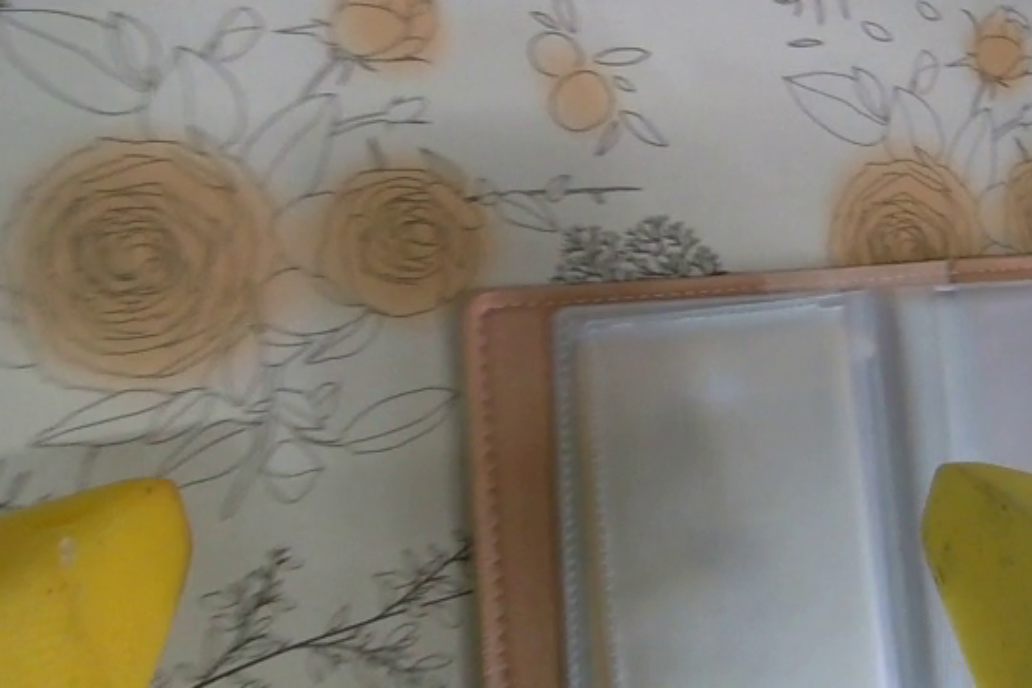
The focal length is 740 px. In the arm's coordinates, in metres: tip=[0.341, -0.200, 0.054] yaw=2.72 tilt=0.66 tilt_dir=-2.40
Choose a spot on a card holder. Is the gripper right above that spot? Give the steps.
Card holder: at (512, 502)
Spot straight below the gripper: (496, 468)
Offset right in the image ~ 0.003 m
Offset up in the image ~ -0.006 m
Image right, in the arm's axes = (cos(yaw), sin(yaw)) = (cos(2.72), sin(2.72)) = (-0.912, 0.409)
Image up, in the arm's axes = (-sin(yaw), cos(yaw)) = (-0.409, -0.912)
Move = offset right * image right + offset up * image up = 0.003 * (-0.912, 0.409) + (-0.006) * (-0.409, -0.912) = (0.000, 0.007) m
New position = tip + move = (0.341, -0.200) + (0.000, 0.007) = (0.341, -0.193) m
Length of the move = sqrt(0.000**2 + 0.007**2) = 0.007 m
Lined up (within 0.02 m)? 0.007 < 0.02, so yes
